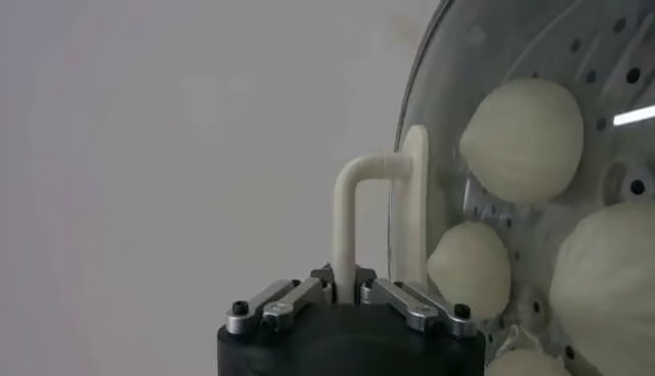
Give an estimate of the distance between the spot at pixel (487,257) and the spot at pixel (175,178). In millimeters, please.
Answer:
419 millimeters
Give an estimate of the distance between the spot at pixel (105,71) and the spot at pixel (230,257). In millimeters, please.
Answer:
333 millimeters
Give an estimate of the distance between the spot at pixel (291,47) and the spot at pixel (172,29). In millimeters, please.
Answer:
181 millimeters
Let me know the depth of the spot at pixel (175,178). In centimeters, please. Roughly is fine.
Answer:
49 centimeters
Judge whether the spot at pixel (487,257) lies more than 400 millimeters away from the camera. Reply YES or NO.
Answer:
NO
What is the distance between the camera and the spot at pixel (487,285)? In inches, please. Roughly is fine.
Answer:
10 inches
